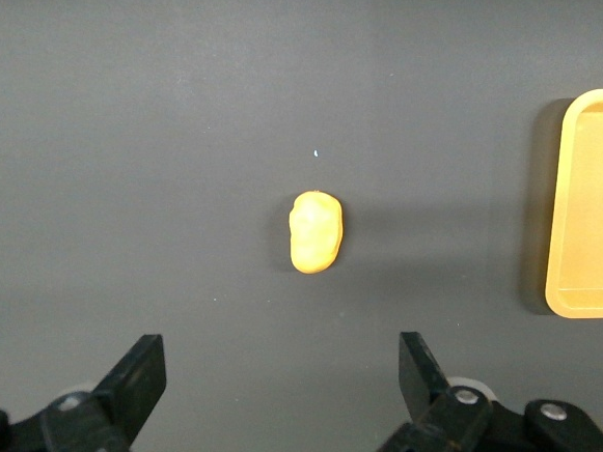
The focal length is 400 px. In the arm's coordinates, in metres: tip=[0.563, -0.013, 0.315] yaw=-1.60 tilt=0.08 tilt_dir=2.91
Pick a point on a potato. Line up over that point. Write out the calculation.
Potato: pixel (314, 231)
Where the gripper would land: (302, 224)
Error right in the image ≈ 0.012 m
Error up in the image ≈ -0.008 m
Image right, in the arm's axes = (cos(yaw), sin(yaw)) = (cos(-1.60), sin(-1.60)) = (-0.029, -1.000)
Image up, in the arm's axes = (-sin(yaw), cos(yaw)) = (1.000, -0.029)
Move = error right × image right + error up × image up = 0.012 × (-0.029, -1.000) + (-0.008) × (1.000, -0.029) = (-0.008, -0.012) m
New position = tip + move = (0.563, -0.013) + (-0.008, -0.012) = (0.555, -0.025) m
Length of the move = √((-0.008)² + (-0.012)²) = 0.014 m
Already lined up (within 0.02 m)? 0.014 < 0.02, so yes
